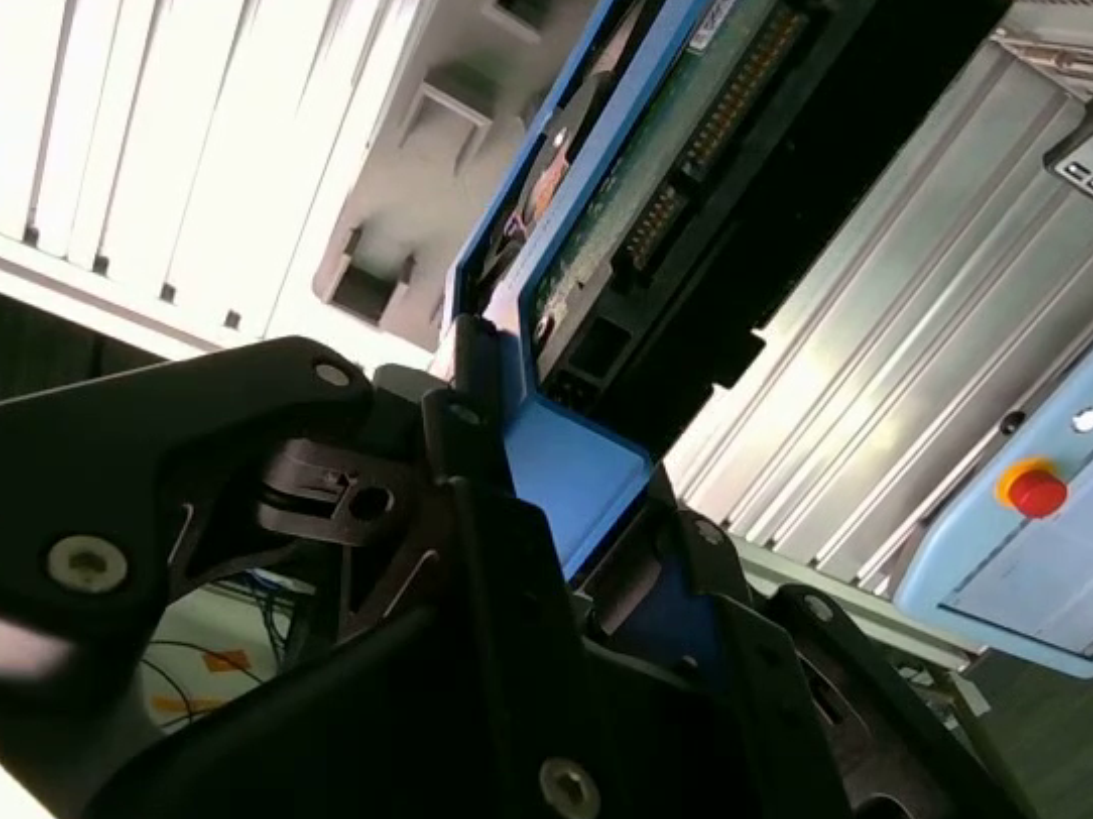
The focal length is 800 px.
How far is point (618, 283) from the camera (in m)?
0.12
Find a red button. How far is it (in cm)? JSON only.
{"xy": [1033, 493], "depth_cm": 47.7}
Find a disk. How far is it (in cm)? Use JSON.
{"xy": [680, 164], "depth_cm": 11.8}
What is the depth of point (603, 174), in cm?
14.8
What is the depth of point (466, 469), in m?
0.10
